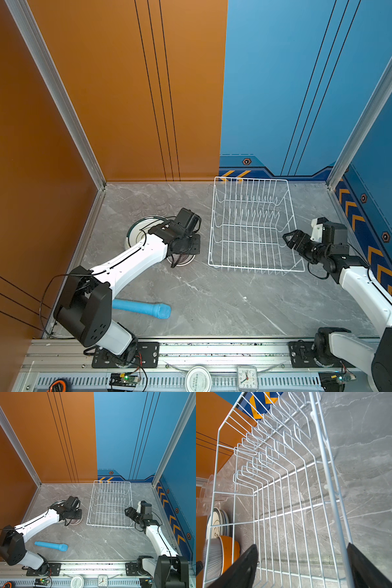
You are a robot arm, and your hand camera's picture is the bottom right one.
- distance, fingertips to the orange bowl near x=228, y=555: 35.2 cm
